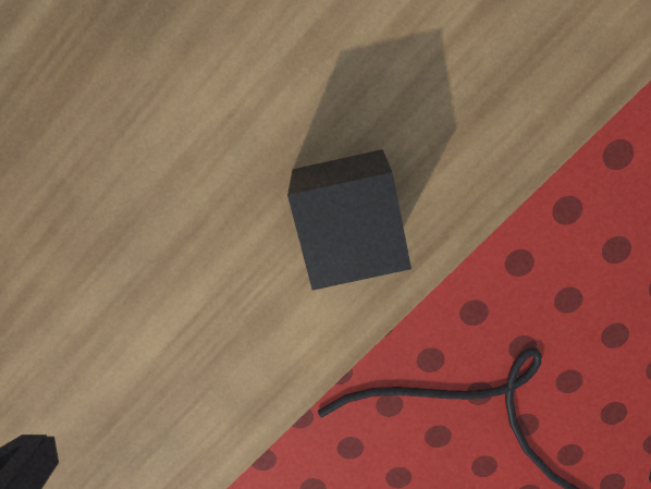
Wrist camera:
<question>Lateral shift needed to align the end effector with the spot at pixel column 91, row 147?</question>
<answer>10.8 cm left</answer>
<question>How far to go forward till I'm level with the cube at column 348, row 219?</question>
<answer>12.4 cm</answer>
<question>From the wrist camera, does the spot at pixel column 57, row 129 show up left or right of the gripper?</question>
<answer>Left</answer>
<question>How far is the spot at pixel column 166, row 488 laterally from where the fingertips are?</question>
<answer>9.5 cm left</answer>
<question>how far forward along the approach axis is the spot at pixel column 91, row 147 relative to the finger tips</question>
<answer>15.6 cm</answer>
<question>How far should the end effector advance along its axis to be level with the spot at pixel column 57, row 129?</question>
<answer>15.5 cm</answer>
